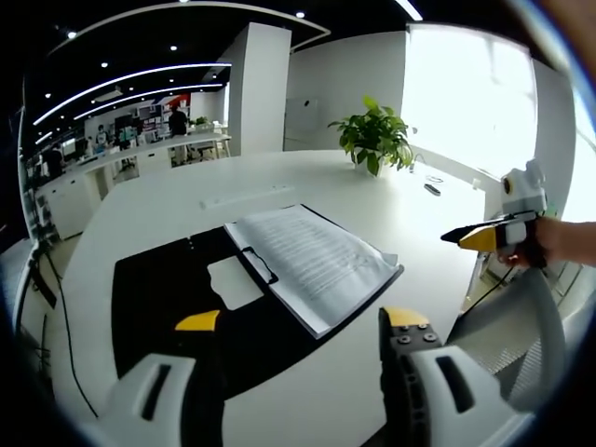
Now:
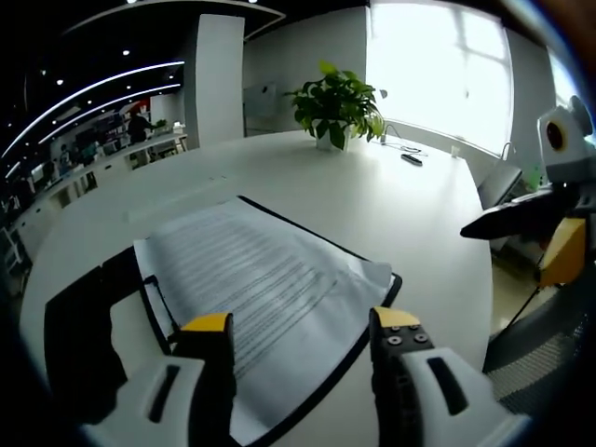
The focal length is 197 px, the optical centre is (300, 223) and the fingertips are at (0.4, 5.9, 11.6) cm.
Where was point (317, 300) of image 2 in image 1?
[357, 267]
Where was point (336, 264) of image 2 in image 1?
[367, 252]
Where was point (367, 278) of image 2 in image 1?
[384, 261]
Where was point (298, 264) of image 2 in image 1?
[347, 249]
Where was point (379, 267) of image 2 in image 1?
[391, 256]
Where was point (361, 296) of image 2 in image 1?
[380, 268]
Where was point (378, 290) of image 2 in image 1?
[390, 267]
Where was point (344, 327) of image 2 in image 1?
[370, 280]
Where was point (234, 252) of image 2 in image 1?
[308, 238]
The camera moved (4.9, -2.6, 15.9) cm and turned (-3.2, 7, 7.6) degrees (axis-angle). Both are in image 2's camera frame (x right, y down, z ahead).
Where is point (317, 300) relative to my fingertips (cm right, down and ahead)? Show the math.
In image 1: (357, 267)
Lens distortion: small
With the camera's turn undone = (357, 267) rotated by (3.2, -7, -7.6) degrees = (336, 248)
Shift in y = 248 - 300 = -52 px
Pixels from centre = 248 - 223 = 25 px
Depth = (focal length * move down - pixels from centre * move ahead) / shift = (197 * (-2.6) - 25 * 15.9) / (-52) = (-512.2 - 397.5) / (-52) = -909.7 / (-52) = 17.5 cm
Right of the camera: about 1.7 cm
Down from the camera: about 7.3 cm
Offset = (right, down, depth) - fingertips = (1.7, 7.3, 17.5) - (0.4, 5.9, 11.6) = (1.3, 1.4, 5.9) cm
If I closed now, would that point be between the fingertips? no
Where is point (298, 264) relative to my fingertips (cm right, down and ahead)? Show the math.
In image 1: (347, 249)
Lens distortion: small
With the camera's turn undone = (347, 249) rotated by (3.2, -7, -7.6) degrees = (324, 233)
Shift in y = 233 - 264 = -31 px
Pixels from centre = 233 - 223 = 10 px
Depth = (focal length * move down - pixels from centre * move ahead) / shift = (197 * (-2.6) - 10 * 15.9) / (-31) = (-512.2 - 159) / (-31) = -671.2 / (-31) = 21.7 cm
Right of the camera: about -0.2 cm
Down from the camera: about 4.7 cm
Offset = (right, down, depth) - fingertips = (-0.2, 4.7, 21.7) - (0.4, 5.9, 11.6) = (-0.6, -1.2, 10.1) cm
If I closed now, would that point be between the fingertips? no
